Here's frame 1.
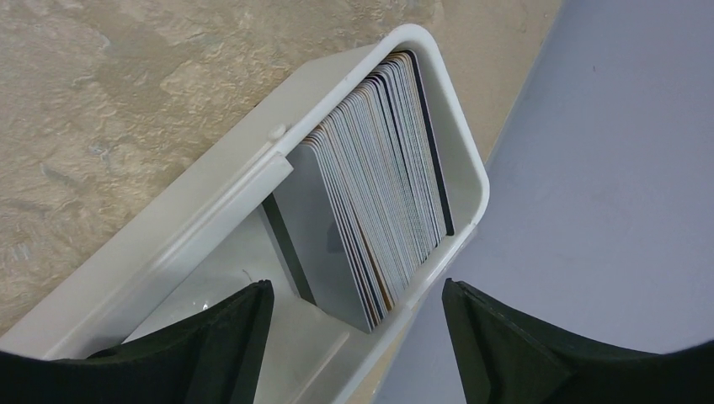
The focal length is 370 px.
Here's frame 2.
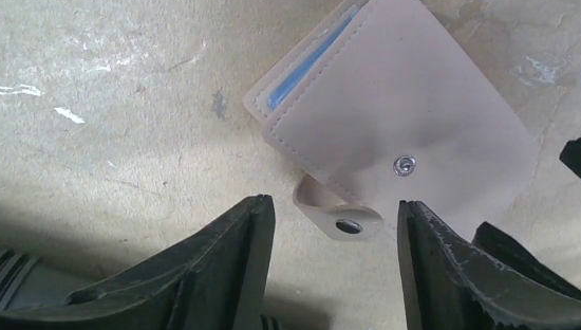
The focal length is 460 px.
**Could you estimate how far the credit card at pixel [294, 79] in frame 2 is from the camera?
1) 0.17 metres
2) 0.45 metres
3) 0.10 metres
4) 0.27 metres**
1

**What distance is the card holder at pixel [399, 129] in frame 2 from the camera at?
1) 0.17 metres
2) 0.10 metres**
1

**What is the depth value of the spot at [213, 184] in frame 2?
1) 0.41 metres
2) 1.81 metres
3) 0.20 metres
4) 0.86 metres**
3

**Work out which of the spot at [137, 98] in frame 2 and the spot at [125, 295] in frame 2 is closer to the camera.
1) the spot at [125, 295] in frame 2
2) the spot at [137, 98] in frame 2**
1

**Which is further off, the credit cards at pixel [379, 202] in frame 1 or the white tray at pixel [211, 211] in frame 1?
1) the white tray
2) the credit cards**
2

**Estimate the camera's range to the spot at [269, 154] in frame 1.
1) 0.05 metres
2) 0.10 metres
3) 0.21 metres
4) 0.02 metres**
2

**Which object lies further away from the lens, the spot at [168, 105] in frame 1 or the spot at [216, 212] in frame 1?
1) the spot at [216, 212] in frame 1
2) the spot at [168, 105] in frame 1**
2

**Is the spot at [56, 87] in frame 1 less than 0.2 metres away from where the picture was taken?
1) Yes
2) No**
1

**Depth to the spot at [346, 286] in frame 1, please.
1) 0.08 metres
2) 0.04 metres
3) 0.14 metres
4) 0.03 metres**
3

